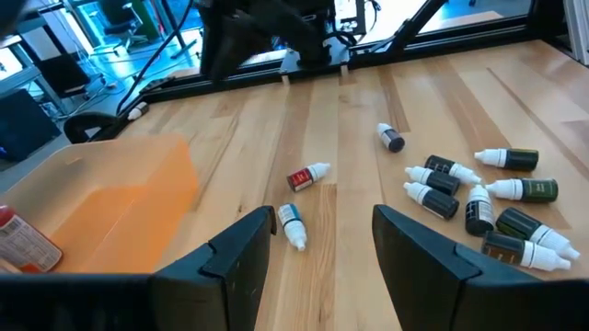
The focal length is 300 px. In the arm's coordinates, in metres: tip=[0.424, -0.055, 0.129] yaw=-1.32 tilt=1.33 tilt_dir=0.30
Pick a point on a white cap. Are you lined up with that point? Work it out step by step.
White cap: at (506, 188)
Where the gripper would land if lowered straight down: below the image
Offset right in the image ≈ 0.146 m
Offset up in the image ≈ 0.113 m
Image right, in the arm's axes = (cos(yaw), sin(yaw)) = (cos(-1.32), sin(-1.32)) = (0.248, -0.969)
Image up, in the arm's axes = (-sin(yaw), cos(yaw)) = (0.969, 0.248)
Move = offset right × image right + offset up × image up = 0.146 × (0.248, -0.969) + 0.113 × (0.969, 0.248) = (0.146, -0.113) m
New position = tip + move = (0.424, -0.055) + (0.146, -0.113) = (0.570, -0.168) m
Distance to move = √(0.146² + (-0.113)²) = 0.185 m
Lined up (within 0.02 m)? 0.185 ≥ 0.02, so no
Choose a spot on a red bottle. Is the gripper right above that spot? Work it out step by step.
Red bottle: at (29, 251)
Where the gripper would land if lowered straight down: below the image
Offset right in the image ≈ -0.293 m
Offset up in the image ≈ 0.111 m
Image right, in the arm's axes = (cos(yaw), sin(yaw)) = (cos(-1.32), sin(-1.32)) = (0.248, -0.969)
Image up, in the arm's axes = (-sin(yaw), cos(yaw)) = (0.969, 0.248)
Move = offset right × image right + offset up × image up = -0.293 × (0.248, -0.969) + 0.111 × (0.969, 0.248) = (0.035, 0.311) m
New position = tip + move = (0.424, -0.055) + (0.035, 0.311) = (0.459, 0.256) m
Distance to move = √(0.035² + 0.311²) = 0.313 m
Lined up (within 0.02 m)? 0.313 ≥ 0.02, so no
